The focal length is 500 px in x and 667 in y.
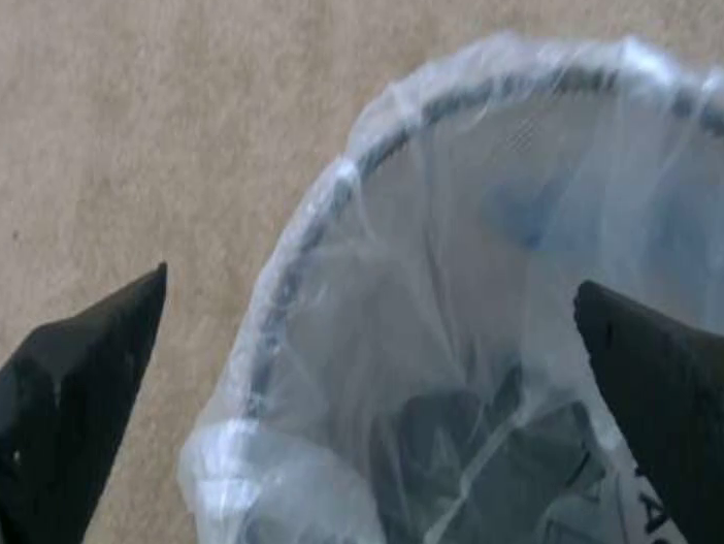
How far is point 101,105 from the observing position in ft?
1.833

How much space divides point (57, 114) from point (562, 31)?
54.8cm

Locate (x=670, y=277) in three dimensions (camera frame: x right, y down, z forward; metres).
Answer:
(0.138, 0.002, 0.231)

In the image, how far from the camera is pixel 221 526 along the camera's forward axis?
0.521ft

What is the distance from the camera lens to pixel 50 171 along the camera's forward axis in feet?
1.786

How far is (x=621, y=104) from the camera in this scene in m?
0.196

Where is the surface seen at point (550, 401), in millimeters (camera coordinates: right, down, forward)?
(144, 75, 390)

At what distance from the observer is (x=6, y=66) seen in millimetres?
597

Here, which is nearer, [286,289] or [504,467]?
[286,289]

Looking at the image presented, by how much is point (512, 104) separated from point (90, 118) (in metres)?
0.515

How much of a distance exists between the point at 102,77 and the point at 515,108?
0.525m

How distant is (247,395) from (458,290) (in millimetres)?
160

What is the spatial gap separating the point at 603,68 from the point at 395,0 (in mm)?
377

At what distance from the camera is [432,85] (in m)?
0.200

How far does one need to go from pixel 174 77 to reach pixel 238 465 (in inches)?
18.55

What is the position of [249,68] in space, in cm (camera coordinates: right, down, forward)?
(-12.2, -16.5, 54.4)

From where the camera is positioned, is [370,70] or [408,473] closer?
[408,473]

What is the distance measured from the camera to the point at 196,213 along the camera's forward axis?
0.505 metres

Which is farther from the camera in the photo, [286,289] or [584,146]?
[584,146]

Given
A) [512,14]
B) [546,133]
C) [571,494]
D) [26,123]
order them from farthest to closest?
1. [26,123]
2. [512,14]
3. [571,494]
4. [546,133]

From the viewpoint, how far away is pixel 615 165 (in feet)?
0.707

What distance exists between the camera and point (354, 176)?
0.637 feet

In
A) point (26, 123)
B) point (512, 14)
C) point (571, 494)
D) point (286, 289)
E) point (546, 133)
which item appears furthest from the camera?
point (26, 123)
